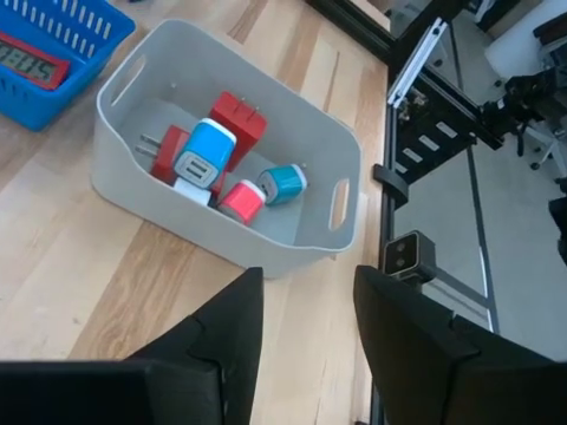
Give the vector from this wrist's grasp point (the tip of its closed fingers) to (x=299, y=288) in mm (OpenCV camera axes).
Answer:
(5, 47, 230)

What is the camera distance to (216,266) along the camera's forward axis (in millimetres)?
306

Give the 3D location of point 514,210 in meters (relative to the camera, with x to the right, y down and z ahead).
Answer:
(1.719, -0.013, 2.849)

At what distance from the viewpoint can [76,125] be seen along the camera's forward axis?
299 mm

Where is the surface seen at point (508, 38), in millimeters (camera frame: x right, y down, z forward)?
(2517, -1949, 4288)

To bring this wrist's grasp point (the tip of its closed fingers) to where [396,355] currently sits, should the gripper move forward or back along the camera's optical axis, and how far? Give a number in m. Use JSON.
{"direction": "back", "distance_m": 0.032}

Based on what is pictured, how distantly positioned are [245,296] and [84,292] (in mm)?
205

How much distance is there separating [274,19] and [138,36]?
0.233 m

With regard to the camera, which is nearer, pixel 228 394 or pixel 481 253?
pixel 228 394

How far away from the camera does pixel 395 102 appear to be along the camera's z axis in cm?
61.8

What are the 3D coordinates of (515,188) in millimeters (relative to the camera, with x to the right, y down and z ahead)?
(1858, -193, 3065)

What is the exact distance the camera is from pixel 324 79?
539 mm

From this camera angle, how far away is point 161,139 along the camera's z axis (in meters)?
0.332

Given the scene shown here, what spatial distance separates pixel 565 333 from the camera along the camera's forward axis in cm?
235.9

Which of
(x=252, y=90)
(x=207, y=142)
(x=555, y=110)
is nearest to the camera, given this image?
(x=207, y=142)

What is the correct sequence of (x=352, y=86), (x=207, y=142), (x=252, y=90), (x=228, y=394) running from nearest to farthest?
(x=228, y=394)
(x=207, y=142)
(x=252, y=90)
(x=352, y=86)

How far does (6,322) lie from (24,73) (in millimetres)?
182

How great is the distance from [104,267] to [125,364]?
0.250 m

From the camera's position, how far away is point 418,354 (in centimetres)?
6.9

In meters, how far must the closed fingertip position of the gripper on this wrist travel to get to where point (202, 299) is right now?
0.196

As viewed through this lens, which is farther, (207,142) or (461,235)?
(461,235)

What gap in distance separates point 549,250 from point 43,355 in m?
3.362

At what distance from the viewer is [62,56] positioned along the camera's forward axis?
0.319 metres

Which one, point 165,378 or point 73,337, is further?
point 73,337

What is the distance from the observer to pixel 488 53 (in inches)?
177.86

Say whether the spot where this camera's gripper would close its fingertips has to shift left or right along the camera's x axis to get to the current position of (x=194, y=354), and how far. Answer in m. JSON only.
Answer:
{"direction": "left", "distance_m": 0.023}

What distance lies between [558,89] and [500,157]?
9.602 ft
